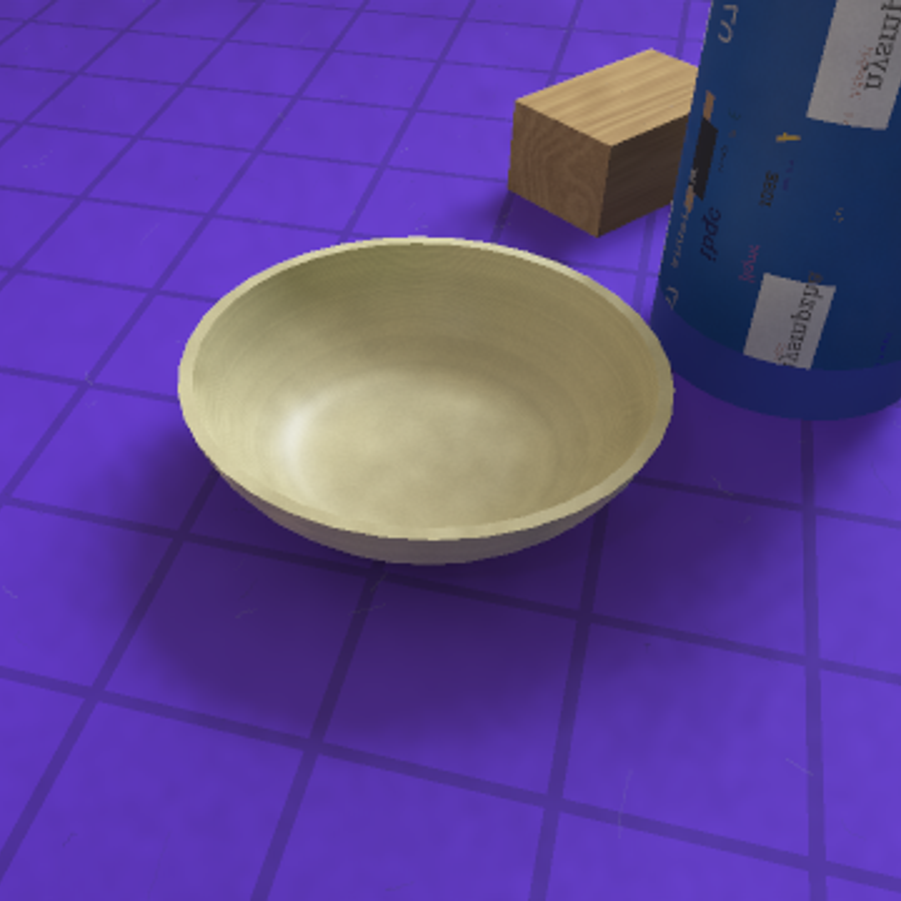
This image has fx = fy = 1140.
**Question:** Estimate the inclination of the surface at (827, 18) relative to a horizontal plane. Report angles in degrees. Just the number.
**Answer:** 90

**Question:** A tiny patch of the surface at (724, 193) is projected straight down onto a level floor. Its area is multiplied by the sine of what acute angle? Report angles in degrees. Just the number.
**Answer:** 0

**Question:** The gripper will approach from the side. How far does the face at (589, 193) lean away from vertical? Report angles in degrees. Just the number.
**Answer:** 1

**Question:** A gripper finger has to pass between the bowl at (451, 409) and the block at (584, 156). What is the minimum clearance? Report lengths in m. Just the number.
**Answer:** 0.061

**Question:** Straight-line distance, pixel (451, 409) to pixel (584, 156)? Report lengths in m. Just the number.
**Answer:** 0.101

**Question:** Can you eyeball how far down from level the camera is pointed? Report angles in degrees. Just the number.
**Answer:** 41

